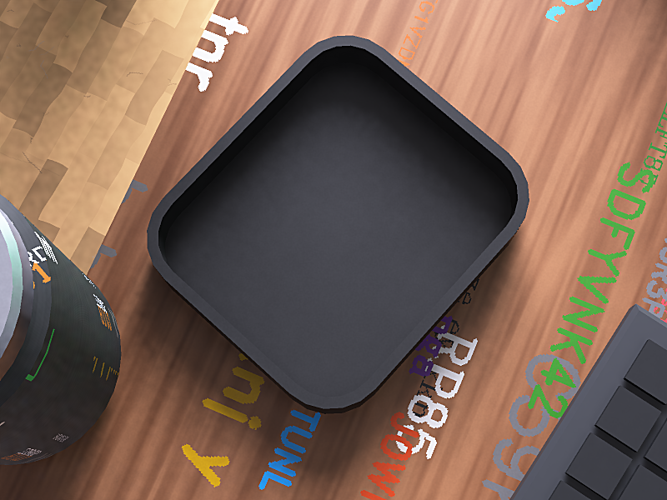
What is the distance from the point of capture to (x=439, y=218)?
0.432 metres

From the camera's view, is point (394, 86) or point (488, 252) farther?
point (394, 86)

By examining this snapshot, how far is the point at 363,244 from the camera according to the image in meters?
0.431

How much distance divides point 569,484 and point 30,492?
18.5cm

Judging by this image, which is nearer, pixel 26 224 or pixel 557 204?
pixel 26 224

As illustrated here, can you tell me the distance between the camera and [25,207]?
438 mm

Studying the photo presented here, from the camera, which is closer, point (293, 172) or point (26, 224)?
point (26, 224)

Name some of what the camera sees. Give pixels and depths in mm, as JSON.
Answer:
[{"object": "tray", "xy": [338, 222], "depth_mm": 432}]

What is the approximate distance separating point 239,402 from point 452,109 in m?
0.128

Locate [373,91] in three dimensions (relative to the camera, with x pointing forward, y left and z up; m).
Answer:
(0.444, -0.015, 0.059)

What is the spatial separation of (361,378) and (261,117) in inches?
3.93

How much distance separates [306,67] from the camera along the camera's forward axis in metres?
0.431

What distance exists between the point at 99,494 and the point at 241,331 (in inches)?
2.93

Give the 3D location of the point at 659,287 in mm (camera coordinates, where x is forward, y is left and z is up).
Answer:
(429, -117, -14)

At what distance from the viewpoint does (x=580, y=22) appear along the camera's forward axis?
45.2 centimetres

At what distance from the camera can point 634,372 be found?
40.6 cm

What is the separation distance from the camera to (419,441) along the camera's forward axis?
0.418 metres

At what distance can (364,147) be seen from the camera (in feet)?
1.439
